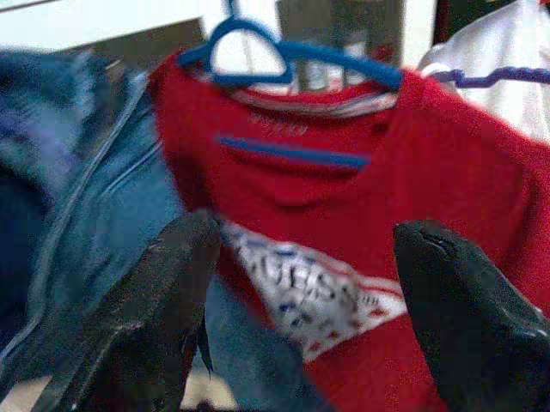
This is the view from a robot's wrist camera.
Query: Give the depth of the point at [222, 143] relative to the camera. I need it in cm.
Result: That's 27.4 centimetres.
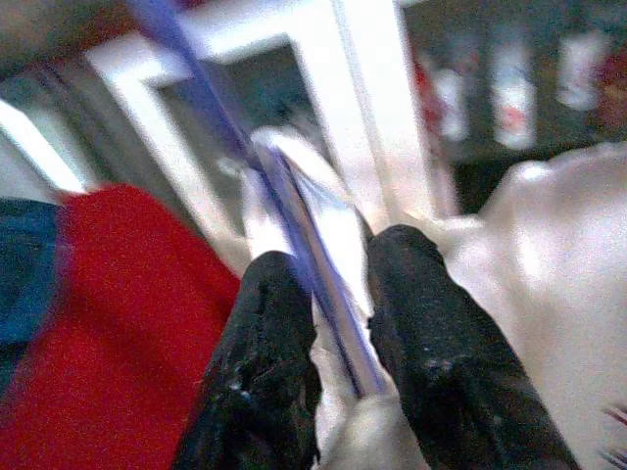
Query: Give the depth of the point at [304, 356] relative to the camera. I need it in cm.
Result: That's 6.8 centimetres.
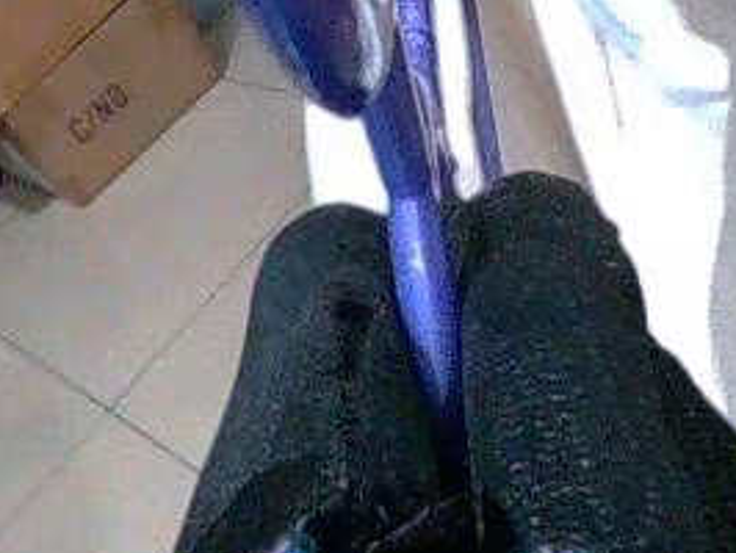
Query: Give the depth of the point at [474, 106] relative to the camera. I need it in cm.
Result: That's 12.1 centimetres.
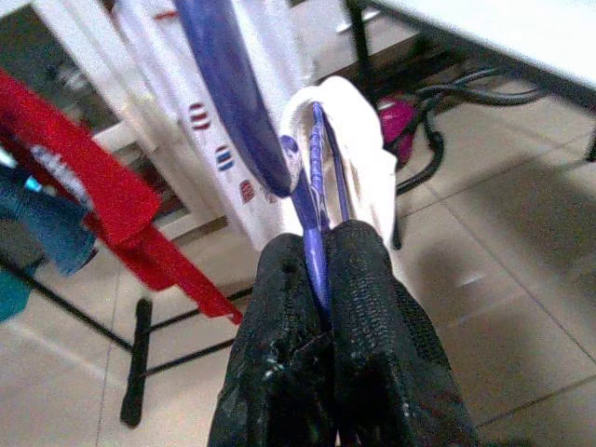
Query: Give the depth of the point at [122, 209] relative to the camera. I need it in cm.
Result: That's 59.2 centimetres.
